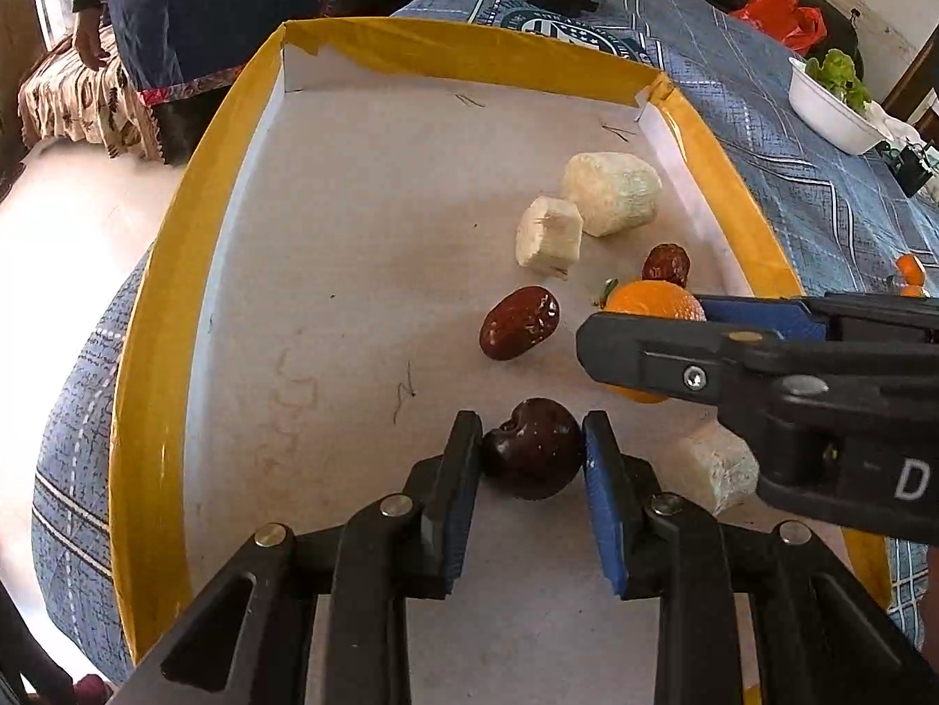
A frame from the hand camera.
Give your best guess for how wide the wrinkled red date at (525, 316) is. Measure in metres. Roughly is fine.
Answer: 0.02 metres
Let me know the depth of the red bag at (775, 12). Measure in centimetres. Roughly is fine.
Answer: 81 centimetres
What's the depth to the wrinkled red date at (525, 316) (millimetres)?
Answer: 139 millimetres
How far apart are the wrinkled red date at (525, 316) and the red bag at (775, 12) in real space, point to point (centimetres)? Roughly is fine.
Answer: 125 centimetres
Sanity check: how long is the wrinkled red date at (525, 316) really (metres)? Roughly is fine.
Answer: 0.03 metres
